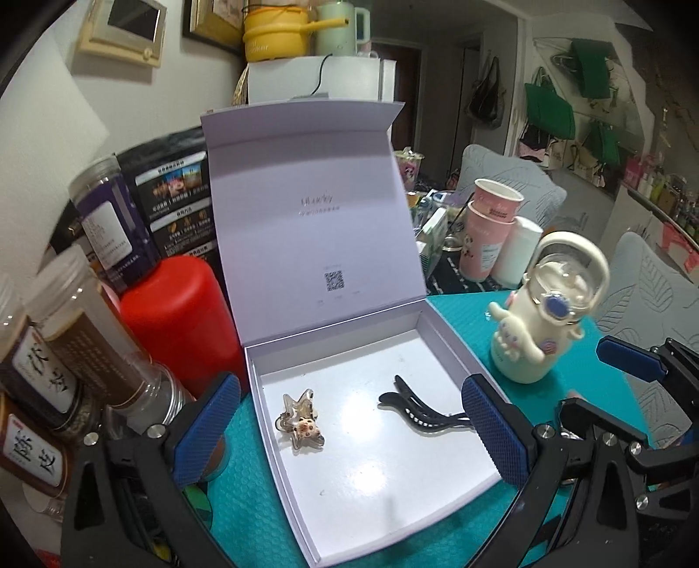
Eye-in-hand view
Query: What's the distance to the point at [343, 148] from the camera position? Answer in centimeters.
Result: Roughly 28.1 cm from the viewpoint.
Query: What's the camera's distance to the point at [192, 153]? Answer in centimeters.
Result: 22.6 cm from the camera.
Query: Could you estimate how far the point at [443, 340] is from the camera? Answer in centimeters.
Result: It's 29.9 cm away.
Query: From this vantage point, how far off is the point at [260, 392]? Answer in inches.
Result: It's about 9.8 in away.
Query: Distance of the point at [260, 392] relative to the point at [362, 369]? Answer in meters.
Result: ~0.120 m
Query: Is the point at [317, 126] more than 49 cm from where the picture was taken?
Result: no
